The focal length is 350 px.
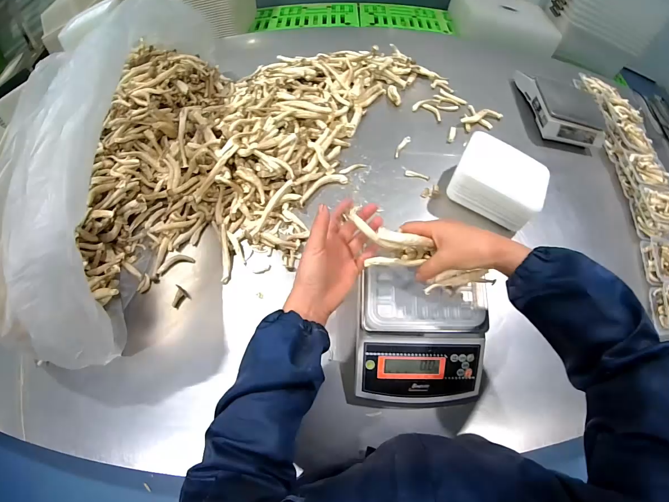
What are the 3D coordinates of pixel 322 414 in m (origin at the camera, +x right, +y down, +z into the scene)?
(-0.025, 0.258, 0.510)

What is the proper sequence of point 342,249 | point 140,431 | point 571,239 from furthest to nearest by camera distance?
point 571,239 → point 140,431 → point 342,249

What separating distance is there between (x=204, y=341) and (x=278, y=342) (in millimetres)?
277

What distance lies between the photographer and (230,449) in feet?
0.984

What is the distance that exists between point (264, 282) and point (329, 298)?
21.5cm

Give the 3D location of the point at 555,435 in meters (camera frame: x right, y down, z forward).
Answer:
(0.377, 0.315, 0.445)

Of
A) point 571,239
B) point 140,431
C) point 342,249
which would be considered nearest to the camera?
point 342,249

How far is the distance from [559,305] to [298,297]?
0.284 metres

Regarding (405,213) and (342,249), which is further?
(405,213)

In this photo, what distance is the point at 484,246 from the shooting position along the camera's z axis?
0.359m

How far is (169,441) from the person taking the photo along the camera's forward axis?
1.601ft

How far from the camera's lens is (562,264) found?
0.302 m

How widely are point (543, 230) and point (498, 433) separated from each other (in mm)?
423

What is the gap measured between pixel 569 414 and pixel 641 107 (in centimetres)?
134.4

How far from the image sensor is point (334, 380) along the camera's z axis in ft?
1.709

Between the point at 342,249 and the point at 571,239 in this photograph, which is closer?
the point at 342,249

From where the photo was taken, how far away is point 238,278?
58.7 cm

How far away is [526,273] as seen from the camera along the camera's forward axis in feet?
1.060

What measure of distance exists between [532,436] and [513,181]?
45.0 cm

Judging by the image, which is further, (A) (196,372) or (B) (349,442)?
(A) (196,372)

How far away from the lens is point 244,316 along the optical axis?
0.557 m

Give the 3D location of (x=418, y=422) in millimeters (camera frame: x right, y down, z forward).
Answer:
(126, 266, 479)

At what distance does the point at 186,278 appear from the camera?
1.941 feet
